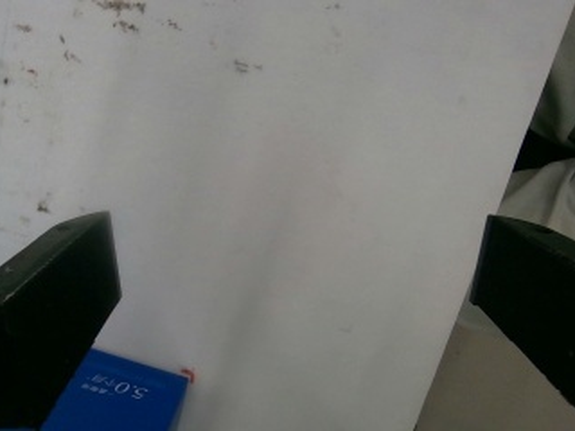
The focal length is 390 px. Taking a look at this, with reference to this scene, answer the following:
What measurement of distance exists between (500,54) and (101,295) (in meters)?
0.23

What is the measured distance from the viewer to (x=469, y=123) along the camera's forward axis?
0.23 meters

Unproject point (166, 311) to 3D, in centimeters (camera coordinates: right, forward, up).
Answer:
(-7.5, 23.4, -5.9)

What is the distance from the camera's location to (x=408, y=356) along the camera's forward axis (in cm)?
24.4

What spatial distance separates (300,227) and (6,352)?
0.18m

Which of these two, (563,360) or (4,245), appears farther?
(4,245)

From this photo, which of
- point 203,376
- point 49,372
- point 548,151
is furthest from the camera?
point 548,151

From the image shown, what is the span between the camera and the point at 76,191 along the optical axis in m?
0.22

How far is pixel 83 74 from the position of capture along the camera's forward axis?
8.39 inches

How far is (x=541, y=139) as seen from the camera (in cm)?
44.4

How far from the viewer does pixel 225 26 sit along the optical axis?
213 mm

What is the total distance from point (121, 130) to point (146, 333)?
0.406 feet

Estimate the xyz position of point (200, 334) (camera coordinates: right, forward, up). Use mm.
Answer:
(-54, 236, -74)

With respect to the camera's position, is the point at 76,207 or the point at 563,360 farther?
the point at 76,207

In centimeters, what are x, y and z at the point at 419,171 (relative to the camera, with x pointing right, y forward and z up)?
(7.4, 22.8, 2.5)

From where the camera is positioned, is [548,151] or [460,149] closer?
[460,149]

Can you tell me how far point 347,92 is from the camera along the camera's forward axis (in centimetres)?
22.0

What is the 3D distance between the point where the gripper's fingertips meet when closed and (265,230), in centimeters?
11.6

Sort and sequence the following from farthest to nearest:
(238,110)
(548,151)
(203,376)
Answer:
(548,151) → (203,376) → (238,110)

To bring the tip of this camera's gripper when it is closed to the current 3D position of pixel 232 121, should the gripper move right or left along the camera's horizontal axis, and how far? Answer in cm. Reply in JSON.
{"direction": "left", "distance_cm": 3.2}

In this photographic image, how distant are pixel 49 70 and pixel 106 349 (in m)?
0.17

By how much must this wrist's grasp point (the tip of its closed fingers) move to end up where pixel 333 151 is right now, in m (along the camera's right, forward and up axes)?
(0.025, 0.111, 0.044)

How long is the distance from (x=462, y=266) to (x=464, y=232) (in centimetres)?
2.0

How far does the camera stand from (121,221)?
22.5 centimetres

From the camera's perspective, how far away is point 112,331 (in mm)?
233

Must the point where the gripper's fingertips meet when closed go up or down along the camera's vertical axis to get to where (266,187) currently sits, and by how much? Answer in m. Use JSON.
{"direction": "up", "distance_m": 0.024}

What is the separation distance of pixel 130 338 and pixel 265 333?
8.4 centimetres
